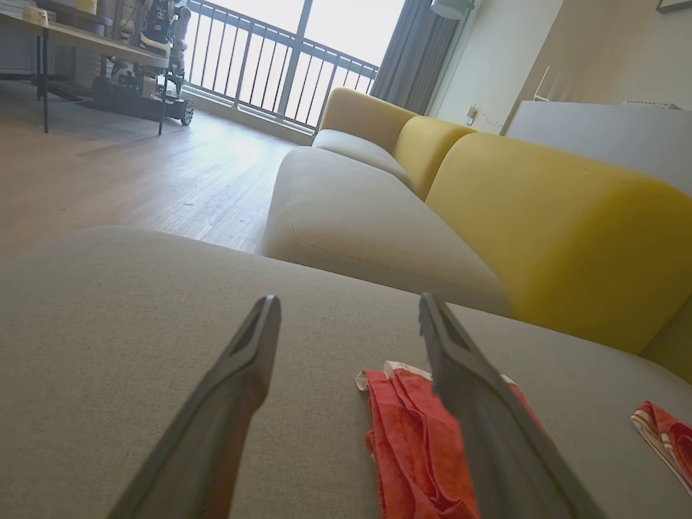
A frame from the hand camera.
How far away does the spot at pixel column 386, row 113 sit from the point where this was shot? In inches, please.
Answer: 111.2
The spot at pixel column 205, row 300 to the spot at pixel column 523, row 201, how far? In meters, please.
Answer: 0.904
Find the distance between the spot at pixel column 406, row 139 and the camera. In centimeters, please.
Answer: 253.4
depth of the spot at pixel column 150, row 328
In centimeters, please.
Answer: 29.7
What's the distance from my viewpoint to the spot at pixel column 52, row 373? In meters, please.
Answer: 0.234
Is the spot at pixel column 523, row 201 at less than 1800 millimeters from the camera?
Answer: yes
